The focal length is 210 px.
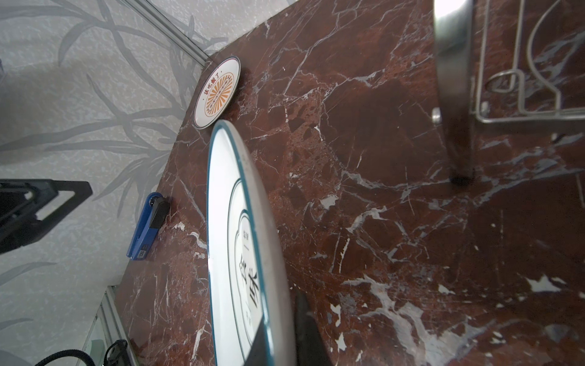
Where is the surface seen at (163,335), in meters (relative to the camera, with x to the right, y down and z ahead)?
(-0.209, 0.244, 0.354)

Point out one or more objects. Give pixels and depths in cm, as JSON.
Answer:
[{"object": "teal-rimmed white plate", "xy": [228, 222], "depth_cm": 18.5}, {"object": "blue clip", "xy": [147, 225], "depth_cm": 47.9}]

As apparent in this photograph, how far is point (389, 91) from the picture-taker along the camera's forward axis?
0.750 feet

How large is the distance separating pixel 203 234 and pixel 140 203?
15.84 inches

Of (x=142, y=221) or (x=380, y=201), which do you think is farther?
(x=142, y=221)

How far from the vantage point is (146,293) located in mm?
439

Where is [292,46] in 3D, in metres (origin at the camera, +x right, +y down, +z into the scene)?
(0.013, -0.237, 0.376)

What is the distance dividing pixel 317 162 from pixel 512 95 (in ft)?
0.568

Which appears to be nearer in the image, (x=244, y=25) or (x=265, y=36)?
(x=265, y=36)

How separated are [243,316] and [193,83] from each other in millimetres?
754

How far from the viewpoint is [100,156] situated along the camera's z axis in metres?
0.560

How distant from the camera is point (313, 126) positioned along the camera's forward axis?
0.284m

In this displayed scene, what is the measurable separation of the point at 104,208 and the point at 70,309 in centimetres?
25.8

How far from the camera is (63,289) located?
53.2 cm

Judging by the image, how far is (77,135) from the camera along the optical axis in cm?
52.4

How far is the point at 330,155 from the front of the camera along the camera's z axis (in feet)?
0.827

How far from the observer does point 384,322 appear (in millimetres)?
168

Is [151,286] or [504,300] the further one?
[151,286]
